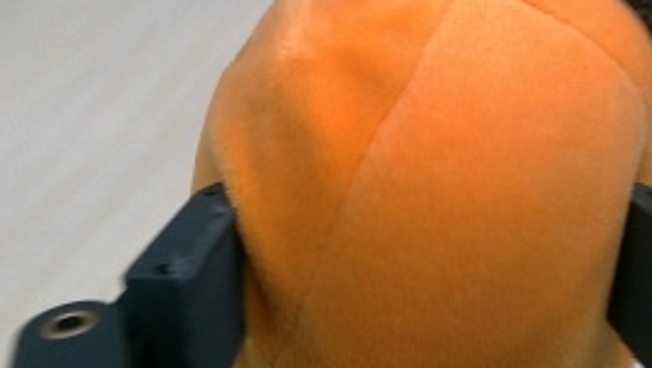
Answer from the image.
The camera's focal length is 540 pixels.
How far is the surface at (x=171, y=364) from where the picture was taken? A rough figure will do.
About 0.07 m.
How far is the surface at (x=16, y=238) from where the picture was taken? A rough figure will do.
About 0.24 m.
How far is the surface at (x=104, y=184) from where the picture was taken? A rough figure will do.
About 0.26 m.
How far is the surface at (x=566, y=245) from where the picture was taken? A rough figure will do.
About 0.07 m.
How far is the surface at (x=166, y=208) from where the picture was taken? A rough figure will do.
About 0.24 m.
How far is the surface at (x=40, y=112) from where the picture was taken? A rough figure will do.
About 0.31 m.
